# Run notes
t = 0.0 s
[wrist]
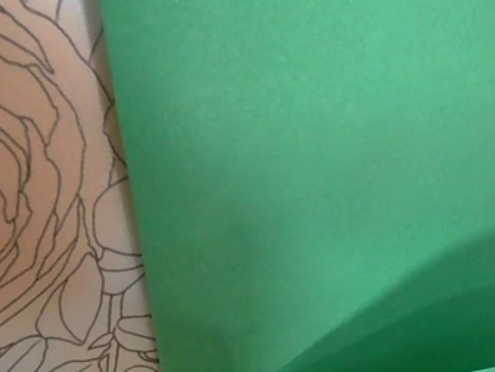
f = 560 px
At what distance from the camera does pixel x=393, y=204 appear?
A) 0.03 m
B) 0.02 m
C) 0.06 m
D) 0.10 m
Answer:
D)
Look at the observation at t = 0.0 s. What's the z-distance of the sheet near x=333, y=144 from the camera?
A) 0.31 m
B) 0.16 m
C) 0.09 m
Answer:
C)
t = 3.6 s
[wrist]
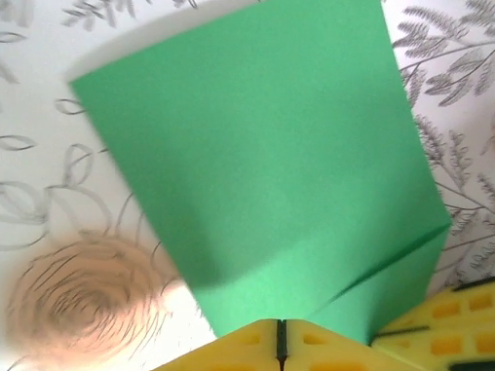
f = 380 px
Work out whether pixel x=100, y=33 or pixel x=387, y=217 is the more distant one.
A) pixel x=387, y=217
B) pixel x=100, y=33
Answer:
A)
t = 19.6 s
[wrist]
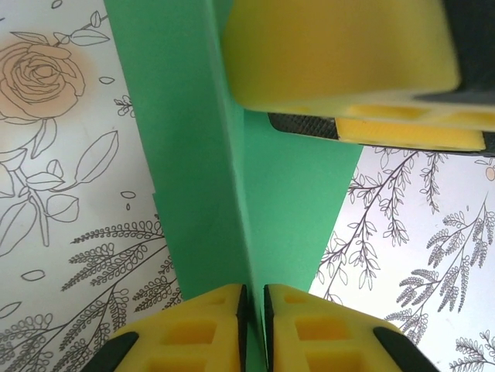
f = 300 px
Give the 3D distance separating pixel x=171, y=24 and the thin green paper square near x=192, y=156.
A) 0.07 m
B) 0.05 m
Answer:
B)
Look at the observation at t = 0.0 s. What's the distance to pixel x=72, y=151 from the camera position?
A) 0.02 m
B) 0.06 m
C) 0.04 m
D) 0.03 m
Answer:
B)
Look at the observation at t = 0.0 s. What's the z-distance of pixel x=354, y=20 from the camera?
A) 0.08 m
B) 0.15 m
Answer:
A)
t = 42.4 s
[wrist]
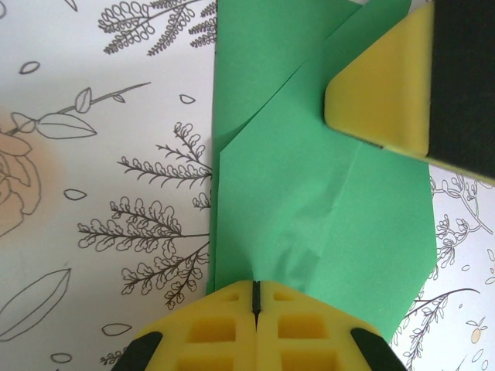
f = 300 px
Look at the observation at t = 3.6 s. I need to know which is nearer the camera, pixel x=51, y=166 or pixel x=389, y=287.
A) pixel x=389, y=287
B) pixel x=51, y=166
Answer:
B)
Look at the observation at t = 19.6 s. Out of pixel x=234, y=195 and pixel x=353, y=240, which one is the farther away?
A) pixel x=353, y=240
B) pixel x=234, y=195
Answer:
A)
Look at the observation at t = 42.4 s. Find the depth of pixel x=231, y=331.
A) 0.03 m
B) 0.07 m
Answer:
B)
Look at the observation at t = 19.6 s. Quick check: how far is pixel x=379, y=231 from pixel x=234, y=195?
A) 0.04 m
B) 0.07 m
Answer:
B)
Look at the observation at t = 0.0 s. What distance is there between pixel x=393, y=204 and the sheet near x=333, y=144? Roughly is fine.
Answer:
0.02 m
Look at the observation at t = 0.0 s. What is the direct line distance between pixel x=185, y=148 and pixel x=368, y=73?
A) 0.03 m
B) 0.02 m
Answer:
A)
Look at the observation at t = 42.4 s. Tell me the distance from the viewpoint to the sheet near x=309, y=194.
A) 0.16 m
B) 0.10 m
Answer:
B)
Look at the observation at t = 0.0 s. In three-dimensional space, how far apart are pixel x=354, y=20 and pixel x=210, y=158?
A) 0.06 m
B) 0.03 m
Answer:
B)
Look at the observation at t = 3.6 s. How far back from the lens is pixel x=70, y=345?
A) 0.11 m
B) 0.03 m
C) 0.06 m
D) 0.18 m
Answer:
A)
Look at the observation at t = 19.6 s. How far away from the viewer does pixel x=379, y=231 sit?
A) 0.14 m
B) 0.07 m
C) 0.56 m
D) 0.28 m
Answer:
A)
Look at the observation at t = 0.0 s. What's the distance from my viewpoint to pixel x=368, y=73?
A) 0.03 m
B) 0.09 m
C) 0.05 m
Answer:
B)
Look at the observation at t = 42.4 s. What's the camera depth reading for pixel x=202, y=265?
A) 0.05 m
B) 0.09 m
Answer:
B)
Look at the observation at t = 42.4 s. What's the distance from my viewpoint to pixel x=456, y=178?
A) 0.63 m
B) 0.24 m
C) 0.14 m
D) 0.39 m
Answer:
C)
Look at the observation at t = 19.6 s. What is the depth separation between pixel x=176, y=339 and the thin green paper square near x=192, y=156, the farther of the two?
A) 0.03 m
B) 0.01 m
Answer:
A)
